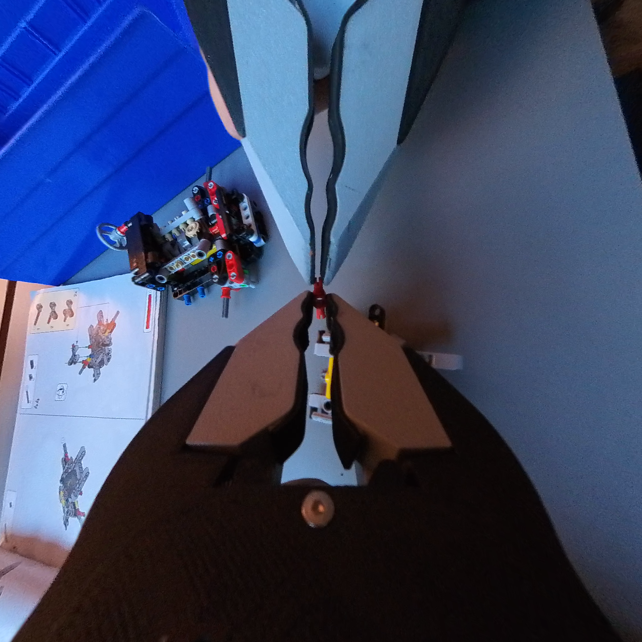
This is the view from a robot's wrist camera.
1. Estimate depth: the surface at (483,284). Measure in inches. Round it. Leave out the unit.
6
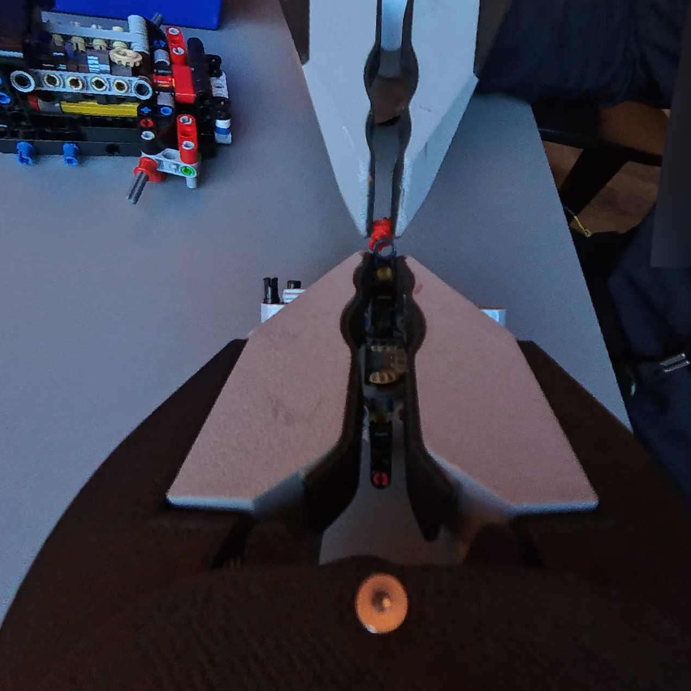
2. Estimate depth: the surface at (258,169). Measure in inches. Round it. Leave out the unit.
9
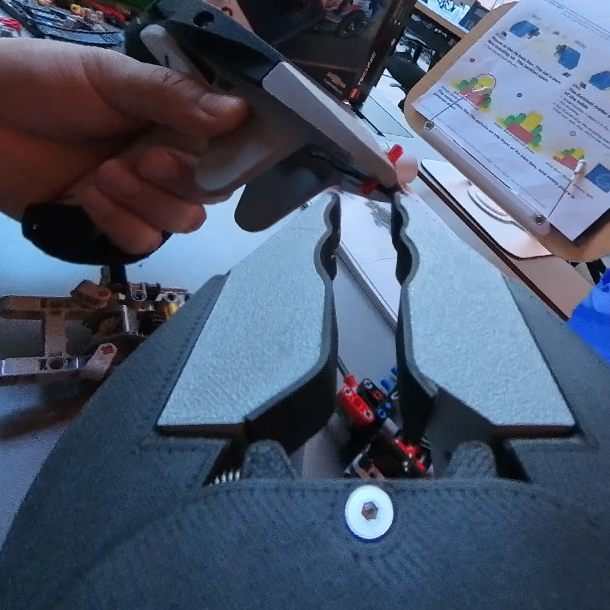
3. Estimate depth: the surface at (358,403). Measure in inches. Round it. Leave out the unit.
9
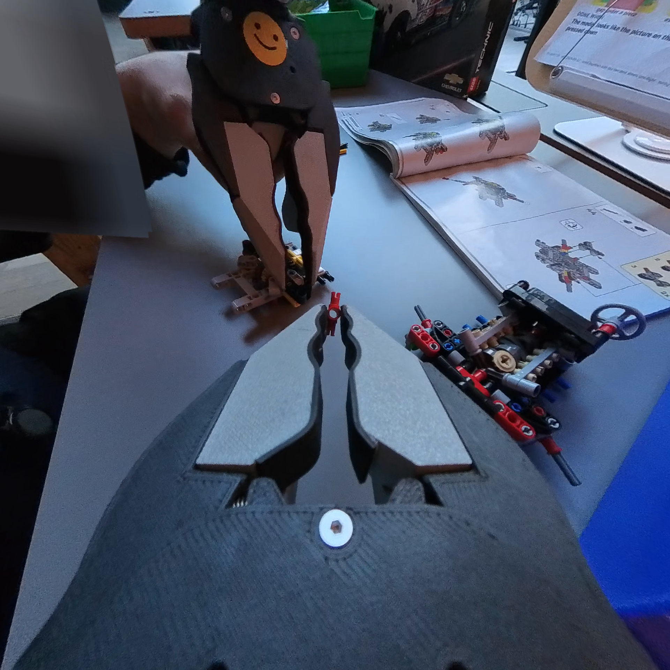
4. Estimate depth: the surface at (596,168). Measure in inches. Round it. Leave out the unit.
14
